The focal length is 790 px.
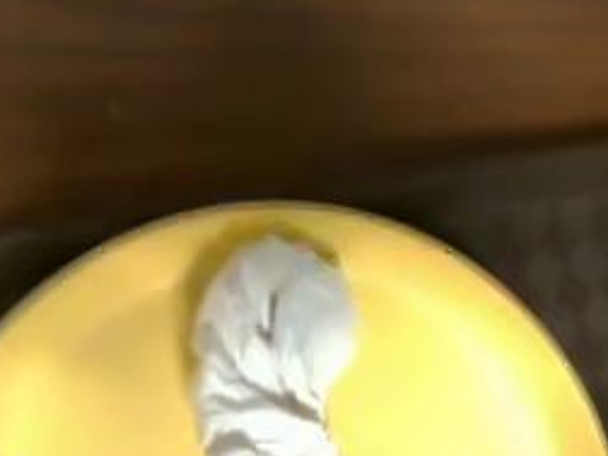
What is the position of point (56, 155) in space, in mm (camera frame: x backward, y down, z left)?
(-239, -21, 72)

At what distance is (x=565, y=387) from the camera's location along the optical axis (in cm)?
21.6

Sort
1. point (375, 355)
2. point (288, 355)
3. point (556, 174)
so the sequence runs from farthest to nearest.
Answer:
1. point (556, 174)
2. point (375, 355)
3. point (288, 355)

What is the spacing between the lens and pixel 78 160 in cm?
23.9

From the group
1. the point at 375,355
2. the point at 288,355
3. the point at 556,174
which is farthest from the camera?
the point at 556,174

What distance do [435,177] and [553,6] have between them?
0.080 metres

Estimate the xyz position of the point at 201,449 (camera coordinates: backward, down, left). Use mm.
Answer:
(-218, 61, 27)

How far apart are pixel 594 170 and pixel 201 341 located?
0.142m

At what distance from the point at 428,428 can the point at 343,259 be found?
0.055 meters

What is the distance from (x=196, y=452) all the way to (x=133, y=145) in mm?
92

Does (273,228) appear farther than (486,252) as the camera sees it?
No

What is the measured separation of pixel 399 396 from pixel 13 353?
0.104 metres

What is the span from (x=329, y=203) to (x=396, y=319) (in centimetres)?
4.2

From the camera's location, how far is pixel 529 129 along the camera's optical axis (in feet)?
0.844

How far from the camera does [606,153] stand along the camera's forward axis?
10.07 inches

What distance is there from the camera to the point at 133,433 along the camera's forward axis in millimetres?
217

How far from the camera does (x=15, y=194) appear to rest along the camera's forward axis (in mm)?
235

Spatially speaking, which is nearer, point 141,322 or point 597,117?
point 141,322

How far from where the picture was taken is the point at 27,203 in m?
0.235

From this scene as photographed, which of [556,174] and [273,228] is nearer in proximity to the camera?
[273,228]

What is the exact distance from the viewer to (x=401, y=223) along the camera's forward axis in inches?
9.60

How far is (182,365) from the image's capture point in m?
0.222

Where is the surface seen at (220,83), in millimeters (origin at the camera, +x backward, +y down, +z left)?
(-250, -46, 25)
